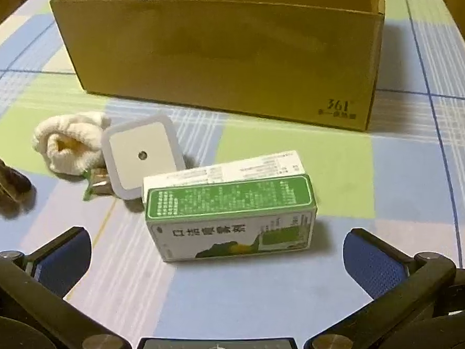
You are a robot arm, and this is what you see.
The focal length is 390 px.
[INFO] physical length of the green carton: 11.5 centimeters.
[INFO] the green carton real width: 7.3 centimeters.
[INFO] nearer of the green carton and the open cardboard box: The green carton.
[INFO] line length the green carton at pixel (231, 213) to the open cardboard box at pixel (223, 47): 16.1 centimeters.
